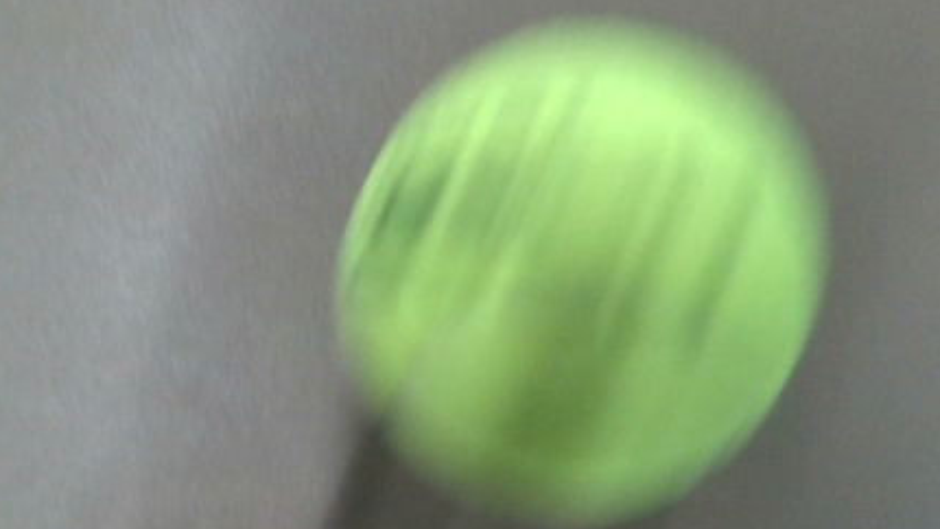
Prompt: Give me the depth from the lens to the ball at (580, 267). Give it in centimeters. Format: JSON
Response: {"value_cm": 14.7}

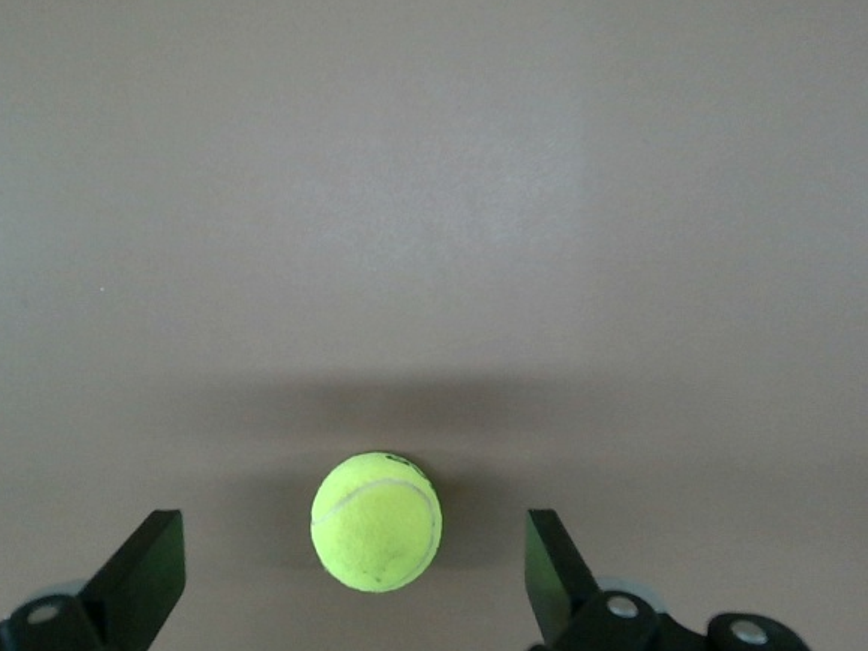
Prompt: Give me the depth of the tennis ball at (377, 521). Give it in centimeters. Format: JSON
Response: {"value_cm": 27.2}

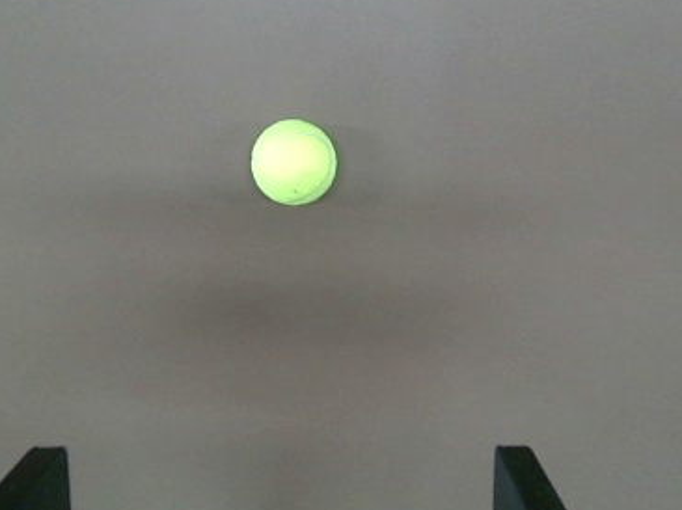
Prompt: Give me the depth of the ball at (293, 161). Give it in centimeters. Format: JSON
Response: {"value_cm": 54.1}

